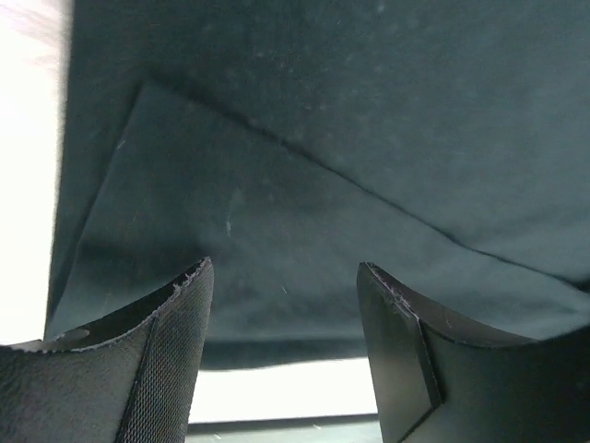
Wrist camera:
- depth check: point (225, 239) vs point (100, 404), which is farther
A) point (225, 239) B) point (100, 404)
- A) point (225, 239)
- How far would I have to move to get from point (572, 173) to point (433, 110) in a straight line?
A) 23.8 in B) 10.9 in C) 5.0 in
- C) 5.0 in
- How far away from the viewer does point (464, 92) sit?
A) 6.2 in B) 4.1 in
- A) 6.2 in
